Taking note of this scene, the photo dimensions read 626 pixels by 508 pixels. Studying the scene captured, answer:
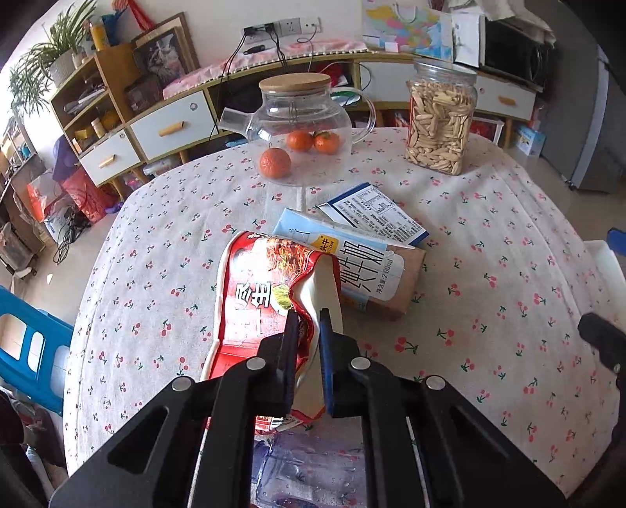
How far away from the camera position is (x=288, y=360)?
0.264ft

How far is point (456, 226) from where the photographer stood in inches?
8.91

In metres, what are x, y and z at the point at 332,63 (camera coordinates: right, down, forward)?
(0.088, -0.706, 0.653)

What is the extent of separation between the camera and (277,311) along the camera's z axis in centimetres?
12.9

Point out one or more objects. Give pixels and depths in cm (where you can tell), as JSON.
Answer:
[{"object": "light blue milk carton", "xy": [364, 270], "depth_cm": 16.7}, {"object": "torn red snack bag", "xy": [250, 297], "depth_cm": 14.1}, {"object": "flat blue-and-white box", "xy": [372, 215], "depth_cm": 22.4}, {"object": "crushed clear plastic bottle", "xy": [305, 469]}, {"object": "glass teapot", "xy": [297, 113]}, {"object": "blue stool", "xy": [27, 344]}]

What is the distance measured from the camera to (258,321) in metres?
0.14

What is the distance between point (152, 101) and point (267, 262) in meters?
1.13

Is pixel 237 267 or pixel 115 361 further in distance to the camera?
pixel 115 361

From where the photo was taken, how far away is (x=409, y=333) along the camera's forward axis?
0.561 ft

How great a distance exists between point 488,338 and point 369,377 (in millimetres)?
158

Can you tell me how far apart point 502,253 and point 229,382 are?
10.61 inches

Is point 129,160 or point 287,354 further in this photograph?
point 129,160

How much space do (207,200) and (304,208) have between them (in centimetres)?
15.1

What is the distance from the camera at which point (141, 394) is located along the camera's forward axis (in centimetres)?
16.0

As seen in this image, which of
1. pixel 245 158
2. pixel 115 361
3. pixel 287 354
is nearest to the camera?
pixel 287 354

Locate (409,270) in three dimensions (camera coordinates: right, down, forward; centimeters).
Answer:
(7.0, 0.8, 15.7)

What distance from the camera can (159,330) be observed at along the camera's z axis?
20.0 cm

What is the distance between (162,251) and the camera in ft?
0.87
